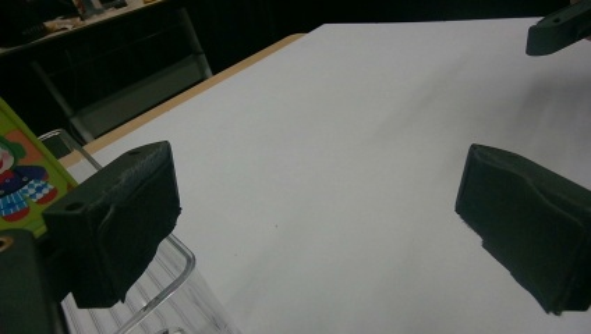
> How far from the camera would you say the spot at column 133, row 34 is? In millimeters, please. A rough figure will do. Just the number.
1661
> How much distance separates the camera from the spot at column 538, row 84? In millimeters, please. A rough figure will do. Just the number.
308
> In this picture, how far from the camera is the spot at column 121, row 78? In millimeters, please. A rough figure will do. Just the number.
1703
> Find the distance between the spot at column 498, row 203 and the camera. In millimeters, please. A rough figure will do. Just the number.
75
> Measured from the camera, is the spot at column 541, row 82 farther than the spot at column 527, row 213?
yes
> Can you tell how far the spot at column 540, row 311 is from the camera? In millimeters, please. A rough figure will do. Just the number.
148
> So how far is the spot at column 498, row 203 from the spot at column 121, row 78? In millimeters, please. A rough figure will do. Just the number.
1996
